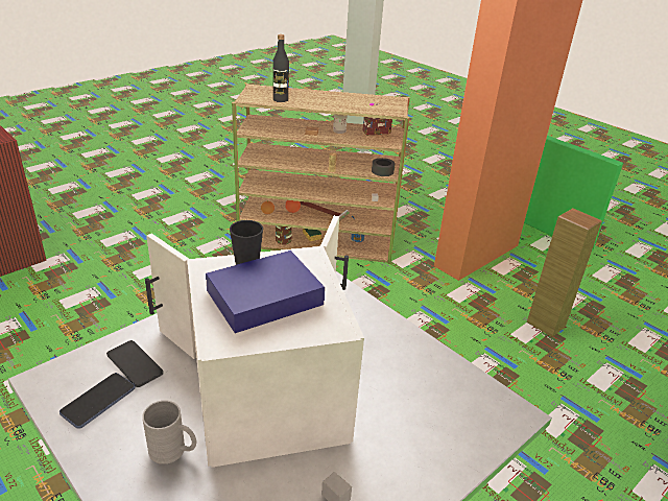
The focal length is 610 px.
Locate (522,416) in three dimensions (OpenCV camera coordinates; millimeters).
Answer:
(422, 374, 1376)

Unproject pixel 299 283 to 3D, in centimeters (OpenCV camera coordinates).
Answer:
(-6.9, 6.5, 118.4)

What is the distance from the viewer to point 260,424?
1.181 meters

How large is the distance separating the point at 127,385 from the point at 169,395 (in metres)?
0.099

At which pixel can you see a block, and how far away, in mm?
[336,488], 1141 mm

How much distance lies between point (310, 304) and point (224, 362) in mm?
208

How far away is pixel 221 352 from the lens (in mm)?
1075

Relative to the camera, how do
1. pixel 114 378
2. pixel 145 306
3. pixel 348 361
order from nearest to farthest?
pixel 348 361 < pixel 114 378 < pixel 145 306

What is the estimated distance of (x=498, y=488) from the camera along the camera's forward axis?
2.110 metres

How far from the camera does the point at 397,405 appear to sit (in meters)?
1.382

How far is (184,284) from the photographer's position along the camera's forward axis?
1.345 meters

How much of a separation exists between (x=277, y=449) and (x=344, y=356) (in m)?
0.267

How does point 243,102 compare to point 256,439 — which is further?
point 243,102

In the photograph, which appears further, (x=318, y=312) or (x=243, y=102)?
(x=243, y=102)

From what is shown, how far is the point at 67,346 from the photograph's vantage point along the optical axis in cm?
256.5

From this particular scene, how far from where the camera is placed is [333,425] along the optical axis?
123.8 centimetres

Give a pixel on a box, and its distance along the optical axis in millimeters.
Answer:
(264, 290), 1158 millimeters

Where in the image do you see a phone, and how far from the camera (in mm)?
(96, 400), 1330 mm

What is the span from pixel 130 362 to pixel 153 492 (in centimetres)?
36.4

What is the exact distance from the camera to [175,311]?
4.686 feet

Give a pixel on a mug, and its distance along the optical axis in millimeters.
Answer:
(166,438), 1175 millimeters
